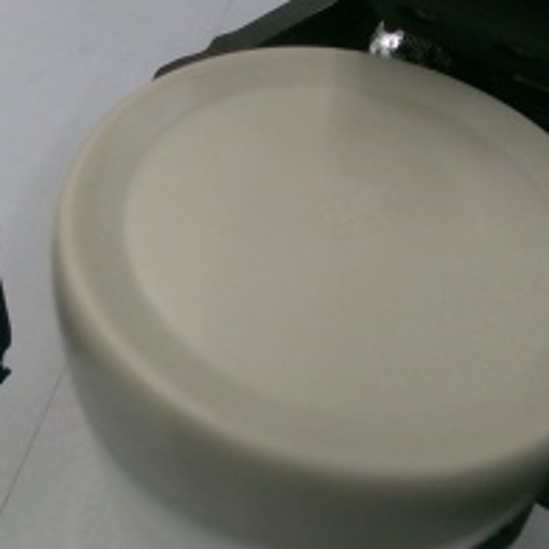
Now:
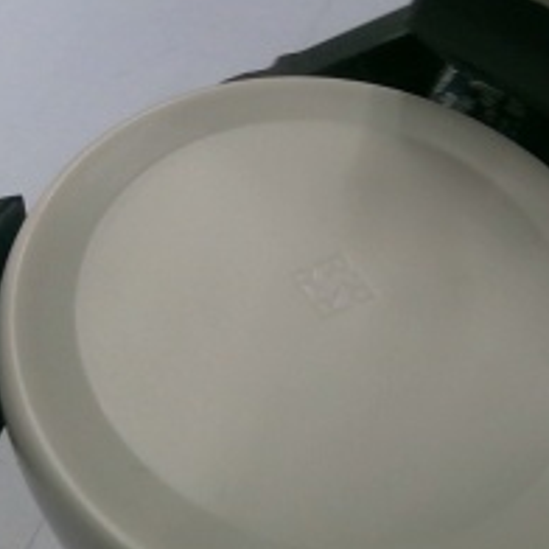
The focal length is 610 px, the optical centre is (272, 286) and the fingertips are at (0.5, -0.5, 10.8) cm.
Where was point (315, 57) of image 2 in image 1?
[251, 34]
